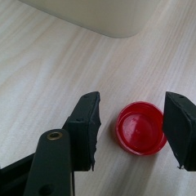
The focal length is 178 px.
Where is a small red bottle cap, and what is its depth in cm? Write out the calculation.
Position in the image: (140, 127)
Edge pixels: (140, 101), (140, 154)
Span in pixels = 154 - 101 = 53 px
Physical span ≈ 3.4 cm
Depth = focal length * physical span / span in pixels = 178 * 3.4 / 53 = 11.4 cm
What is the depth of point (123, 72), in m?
0.14
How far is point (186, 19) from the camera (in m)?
0.16
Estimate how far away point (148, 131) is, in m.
0.12
